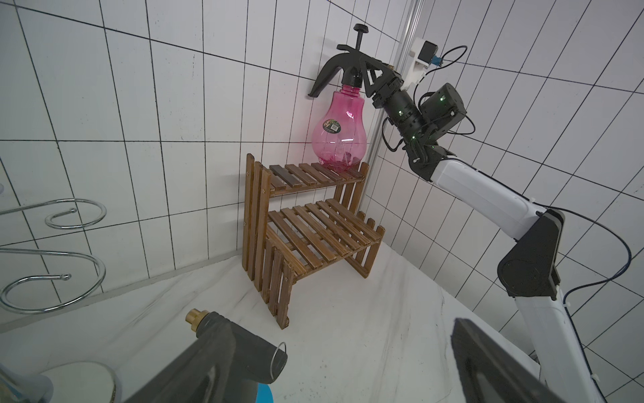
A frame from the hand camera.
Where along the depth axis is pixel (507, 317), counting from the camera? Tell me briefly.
From where the picture was taken, pixel (507, 317) is about 638 mm away.
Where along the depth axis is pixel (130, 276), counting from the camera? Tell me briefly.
From where the picture was taken, pixel (130, 276) is about 487 mm away.
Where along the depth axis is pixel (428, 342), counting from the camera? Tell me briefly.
From where the picture was taken, pixel (428, 342) is about 543 mm away.
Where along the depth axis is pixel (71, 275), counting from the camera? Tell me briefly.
From where the picture was taken, pixel (71, 275) is about 411 mm away.
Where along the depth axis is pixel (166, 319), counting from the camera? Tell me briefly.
From where the picture was taken, pixel (166, 319) is about 438 mm away.
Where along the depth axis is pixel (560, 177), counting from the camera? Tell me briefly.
From where the picture was taken, pixel (560, 177) is about 525 mm away.
